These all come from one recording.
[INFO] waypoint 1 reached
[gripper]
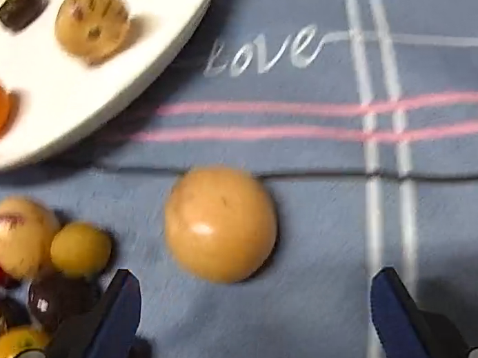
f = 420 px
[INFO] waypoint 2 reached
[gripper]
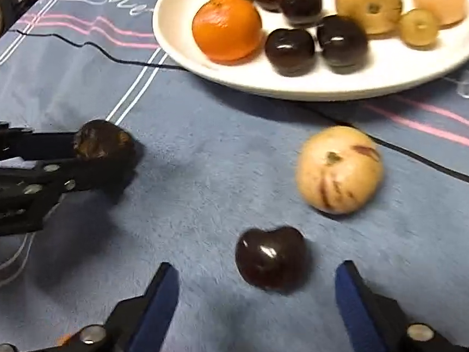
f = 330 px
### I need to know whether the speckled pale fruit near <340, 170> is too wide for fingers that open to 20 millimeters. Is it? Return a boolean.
True

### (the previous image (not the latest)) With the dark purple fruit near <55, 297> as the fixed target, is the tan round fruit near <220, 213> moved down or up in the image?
down

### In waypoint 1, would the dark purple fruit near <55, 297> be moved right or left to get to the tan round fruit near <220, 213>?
right

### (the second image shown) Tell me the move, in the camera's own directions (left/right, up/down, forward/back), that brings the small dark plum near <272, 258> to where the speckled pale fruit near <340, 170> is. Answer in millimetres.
right 29, up 37 and forward 4

